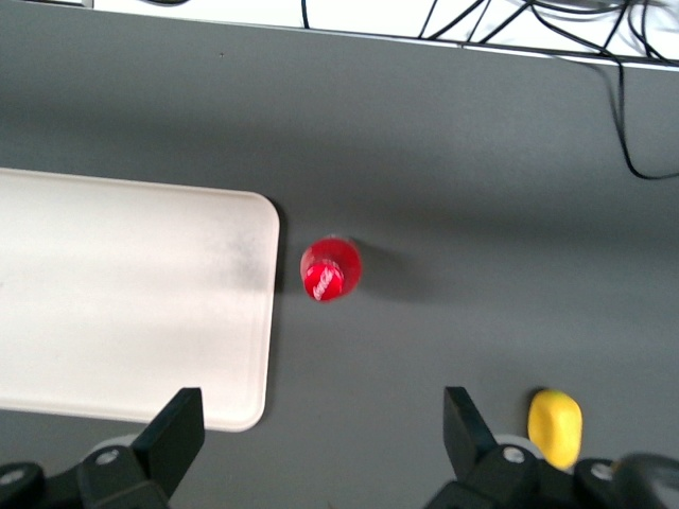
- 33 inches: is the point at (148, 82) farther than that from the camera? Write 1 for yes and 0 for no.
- 0
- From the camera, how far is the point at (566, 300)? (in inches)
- approximately 18.1 inches
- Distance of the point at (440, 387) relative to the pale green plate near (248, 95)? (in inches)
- pale green plate not visible
